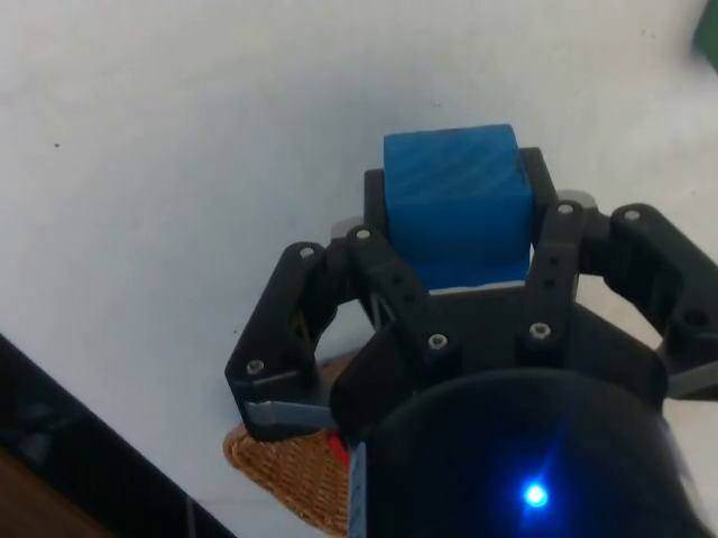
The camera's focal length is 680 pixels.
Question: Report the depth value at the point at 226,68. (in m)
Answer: It's about 0.385 meters away.

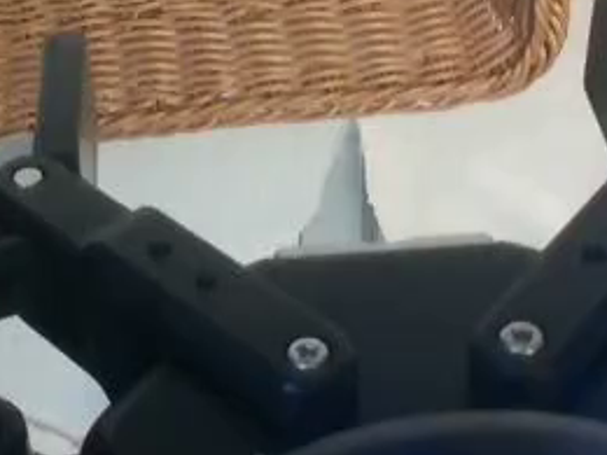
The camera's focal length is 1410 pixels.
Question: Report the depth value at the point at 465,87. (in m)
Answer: It's about 0.611 meters away.

